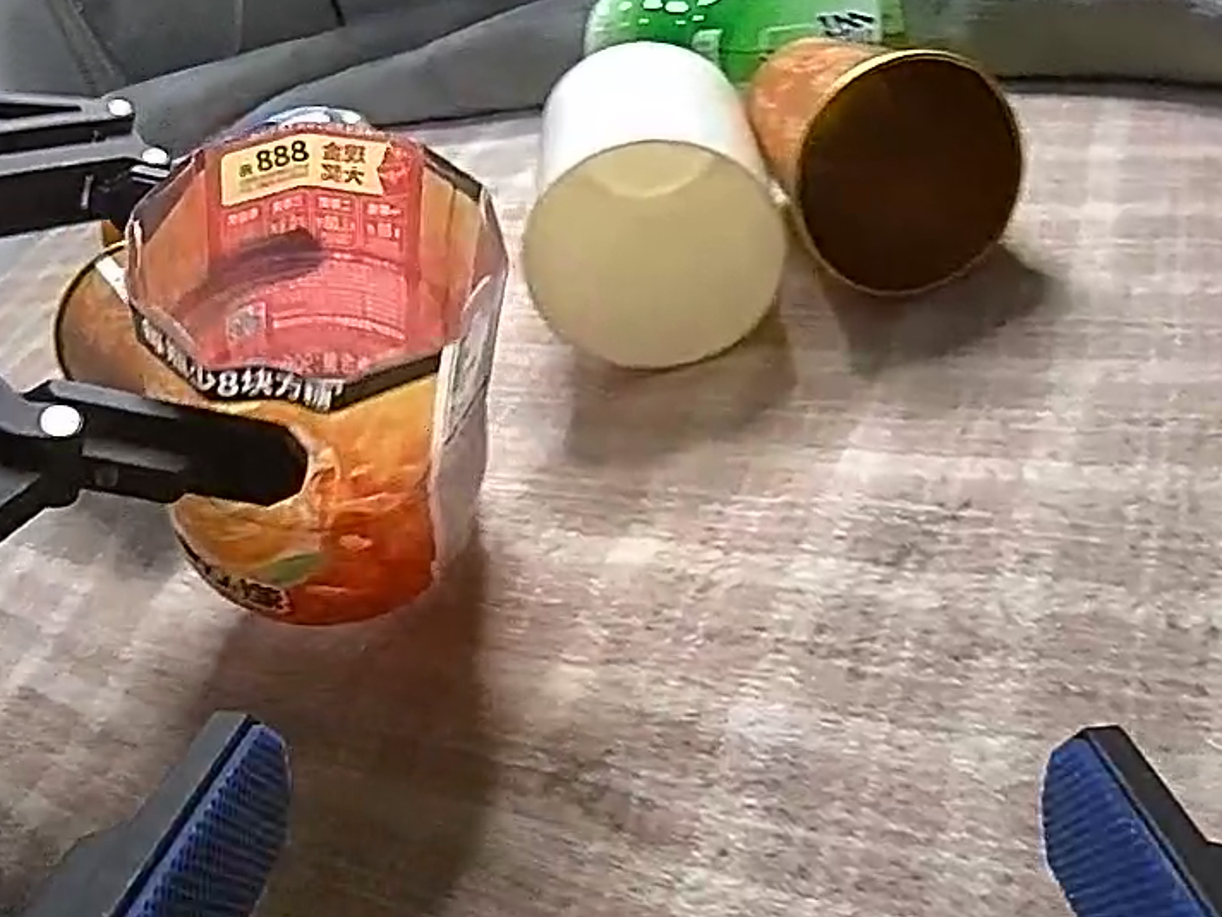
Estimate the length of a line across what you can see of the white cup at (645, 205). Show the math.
Actual span: about 7.1 cm
Endpoints: (535, 187), (789, 230)
Span in pixels = sqrt((789 - 535)^2 + (230 - 187)^2) = 258 px
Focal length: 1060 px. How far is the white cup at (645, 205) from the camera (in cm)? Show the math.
Depth = focal length * actual span / span in pixels = 1060 * 7.1 / 258 = 29.2 cm
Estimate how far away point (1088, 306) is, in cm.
28.2
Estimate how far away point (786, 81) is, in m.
0.316
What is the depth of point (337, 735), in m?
0.244
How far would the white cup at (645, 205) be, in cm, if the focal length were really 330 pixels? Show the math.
Depth = focal length * actual span / span in pixels = 330 * 7.1 / 258 = 9.1 cm
